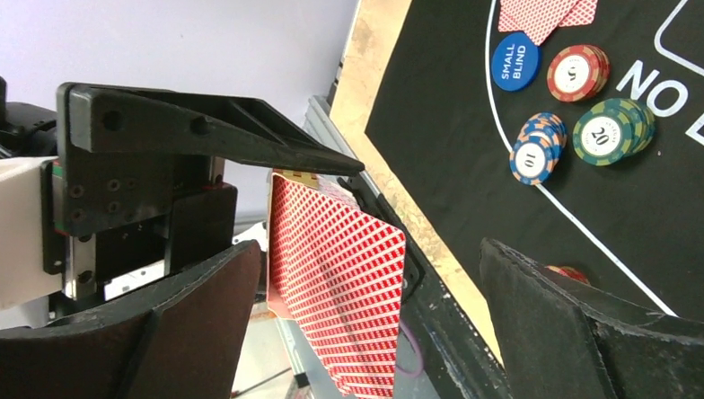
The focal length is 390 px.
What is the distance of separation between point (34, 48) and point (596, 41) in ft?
2.02

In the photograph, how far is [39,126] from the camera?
0.690ft

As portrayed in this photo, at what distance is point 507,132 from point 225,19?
42.9 centimetres

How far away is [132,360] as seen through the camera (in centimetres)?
7.2

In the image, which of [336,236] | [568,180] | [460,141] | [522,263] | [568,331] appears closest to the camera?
[568,331]

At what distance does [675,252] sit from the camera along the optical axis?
0.24m

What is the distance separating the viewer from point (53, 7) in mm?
473

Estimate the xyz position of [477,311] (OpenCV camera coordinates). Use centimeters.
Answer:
(13.1, 11.6, 39.9)

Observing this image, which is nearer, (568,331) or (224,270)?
(568,331)

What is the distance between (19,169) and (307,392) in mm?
818

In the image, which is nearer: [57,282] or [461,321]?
[57,282]

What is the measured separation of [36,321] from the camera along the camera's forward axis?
14.49 inches

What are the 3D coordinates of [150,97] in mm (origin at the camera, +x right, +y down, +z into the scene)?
(-85, -43, 167)

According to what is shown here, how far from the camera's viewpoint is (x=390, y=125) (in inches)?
19.95

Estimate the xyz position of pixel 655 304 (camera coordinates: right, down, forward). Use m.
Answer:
(0.208, 0.071, 0.253)

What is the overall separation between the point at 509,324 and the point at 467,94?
316mm

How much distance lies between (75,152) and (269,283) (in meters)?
0.10

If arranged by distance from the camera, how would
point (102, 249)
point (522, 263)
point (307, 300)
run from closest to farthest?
point (522, 263), point (307, 300), point (102, 249)

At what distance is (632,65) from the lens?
0.829ft

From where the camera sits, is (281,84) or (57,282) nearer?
(57,282)

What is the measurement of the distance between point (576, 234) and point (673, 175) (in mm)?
80

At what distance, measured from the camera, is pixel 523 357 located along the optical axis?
0.10 meters

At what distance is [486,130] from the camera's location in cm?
36.9
